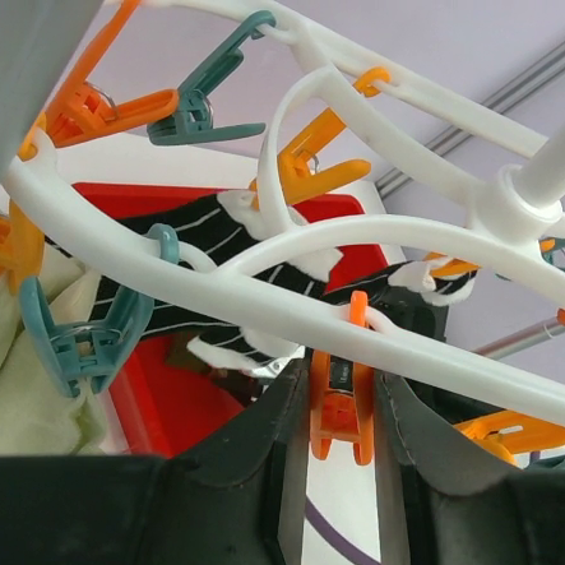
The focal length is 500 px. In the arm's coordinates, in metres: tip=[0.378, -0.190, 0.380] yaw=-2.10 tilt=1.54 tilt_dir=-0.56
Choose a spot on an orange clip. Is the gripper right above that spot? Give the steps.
Orange clip: pixel (339, 415)
Spot straight below the gripper: (16, 549)
Offset right in the picture ~ -0.005 m (as if seen from straight overhead; perspective puts the point's pixel right of the landing spot)
Offset up in the picture ~ -0.017 m (as if seen from straight overhead; perspective puts the point's pixel above the landing spot)
Picture right, in the arm's axes = (cos(yaw), sin(yaw)) = (cos(-2.10), sin(-2.10)) = (-0.505, -0.863)
Picture up, in the arm's axes = (-sin(yaw), cos(yaw)) = (0.863, -0.505)
Move = offset right * picture right + offset up * picture up = -0.005 * (-0.505, -0.863) + (-0.017) * (0.863, -0.505) = (-0.012, 0.013) m
New position = tip + move = (0.378, -0.190) + (-0.012, 0.013) = (0.366, -0.177) m
Length of the move = sqrt((-0.012)**2 + 0.013**2) = 0.018 m
Lined up (within 0.02 m)? 0.018 < 0.02, so yes
